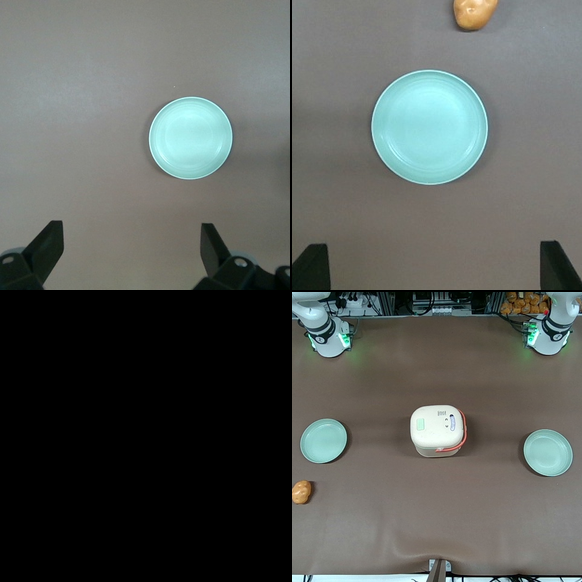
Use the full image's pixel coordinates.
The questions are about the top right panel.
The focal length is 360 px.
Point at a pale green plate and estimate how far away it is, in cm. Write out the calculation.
Pixel: (430, 128)
Edge pixels: (388, 86), (470, 168)
Apparent size = √((470 - 388)² + (168 - 86)²) = 116 px
Real size ≈ 19.8 cm
Depth = focal length × real size / apparent size = 360 × 19.8 / 116 = 61.4 cm
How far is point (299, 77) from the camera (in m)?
0.626
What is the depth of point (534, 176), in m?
0.645
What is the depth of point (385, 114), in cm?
61.5
